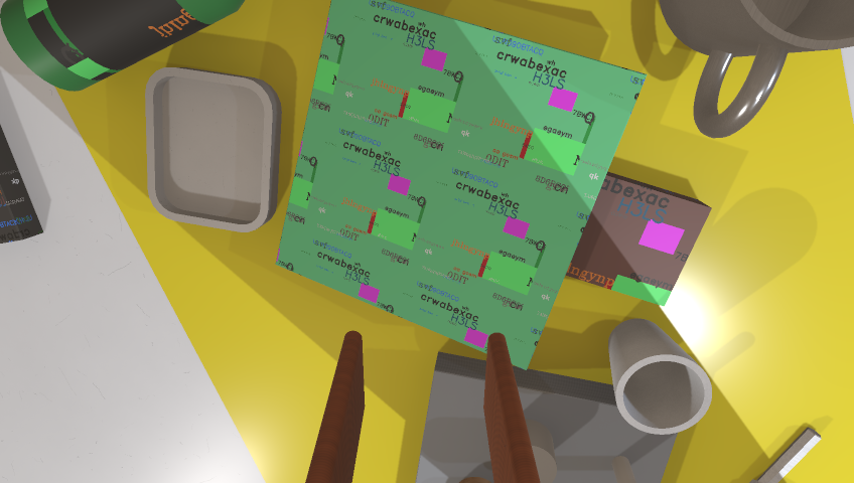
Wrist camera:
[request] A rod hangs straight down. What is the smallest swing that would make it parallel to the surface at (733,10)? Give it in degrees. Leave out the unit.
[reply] 0
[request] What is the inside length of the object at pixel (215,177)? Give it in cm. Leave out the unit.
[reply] 7.7
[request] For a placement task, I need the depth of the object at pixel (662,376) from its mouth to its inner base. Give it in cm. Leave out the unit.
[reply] 5.1
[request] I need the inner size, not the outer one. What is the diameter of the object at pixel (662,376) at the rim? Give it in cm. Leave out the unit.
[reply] 3.8
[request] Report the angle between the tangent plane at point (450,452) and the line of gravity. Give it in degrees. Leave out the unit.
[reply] 90
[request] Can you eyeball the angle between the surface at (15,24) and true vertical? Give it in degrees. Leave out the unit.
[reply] 77
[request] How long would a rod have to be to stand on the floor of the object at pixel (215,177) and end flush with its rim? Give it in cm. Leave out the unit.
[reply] 0.8
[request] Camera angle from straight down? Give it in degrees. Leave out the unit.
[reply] 19
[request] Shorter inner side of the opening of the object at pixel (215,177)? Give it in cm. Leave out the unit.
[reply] 6.4
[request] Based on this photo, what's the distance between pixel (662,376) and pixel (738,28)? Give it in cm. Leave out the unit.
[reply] 18.5
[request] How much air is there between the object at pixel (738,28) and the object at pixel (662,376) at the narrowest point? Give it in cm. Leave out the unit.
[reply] 10.2
